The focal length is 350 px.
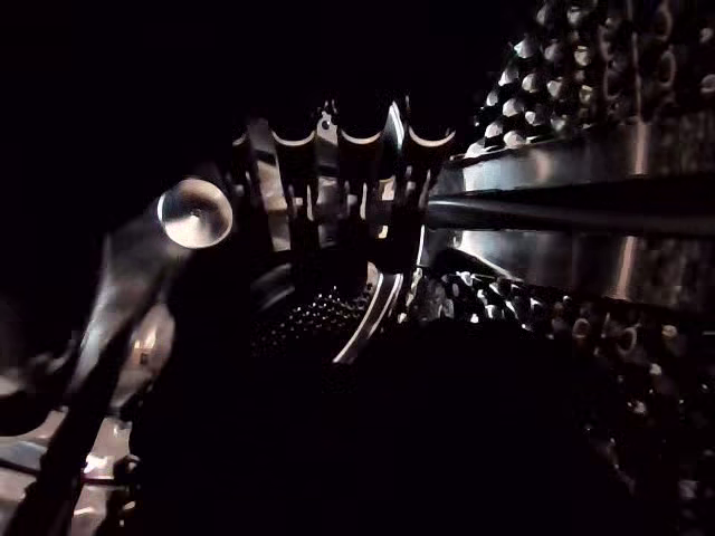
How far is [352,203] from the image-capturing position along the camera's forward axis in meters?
0.144

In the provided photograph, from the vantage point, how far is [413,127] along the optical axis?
0.098 meters

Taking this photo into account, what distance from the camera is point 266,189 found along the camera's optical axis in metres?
0.132

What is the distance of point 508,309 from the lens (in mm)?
335

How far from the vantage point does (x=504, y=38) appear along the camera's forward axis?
76 millimetres

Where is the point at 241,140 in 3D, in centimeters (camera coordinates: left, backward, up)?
(3.4, -11.1, 4.7)

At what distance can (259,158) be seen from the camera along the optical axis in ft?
0.390

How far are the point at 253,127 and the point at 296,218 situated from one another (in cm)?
3.9

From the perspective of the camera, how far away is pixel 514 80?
274mm

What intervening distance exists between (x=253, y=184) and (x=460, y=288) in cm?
31.7

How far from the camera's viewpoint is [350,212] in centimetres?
14.9

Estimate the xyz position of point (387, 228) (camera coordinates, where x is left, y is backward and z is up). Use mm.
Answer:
(-17, -155, 27)

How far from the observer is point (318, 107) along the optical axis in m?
0.097

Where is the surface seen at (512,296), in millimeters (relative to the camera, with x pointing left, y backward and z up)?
(-157, -339, -8)

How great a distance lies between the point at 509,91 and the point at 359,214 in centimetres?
22.0
